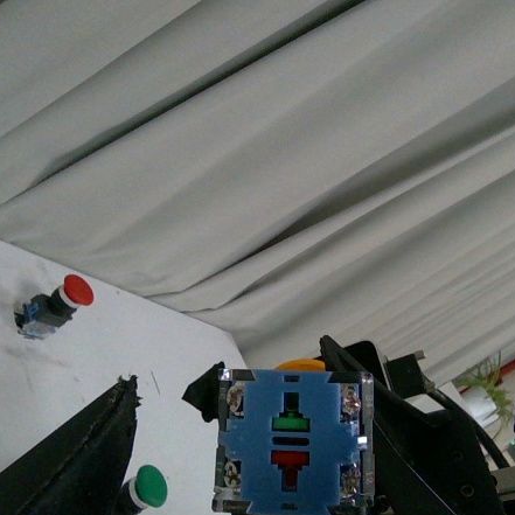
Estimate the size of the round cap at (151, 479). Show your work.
True size ≈ 3.5 cm
Endpoints: (151, 465), (151, 505)
Size in the image = 505 - 465 = 40 px
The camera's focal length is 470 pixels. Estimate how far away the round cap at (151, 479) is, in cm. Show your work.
Depth = focal length * true size / size in the image = 470 * 3.5 / 40 = 41.1 cm
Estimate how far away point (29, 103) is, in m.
0.376
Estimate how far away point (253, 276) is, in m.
0.794
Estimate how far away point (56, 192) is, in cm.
48.9
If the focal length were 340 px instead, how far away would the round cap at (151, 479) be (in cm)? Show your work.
Depth = focal length * true size / size in the image = 340 * 3.5 / 40 = 29.8 cm
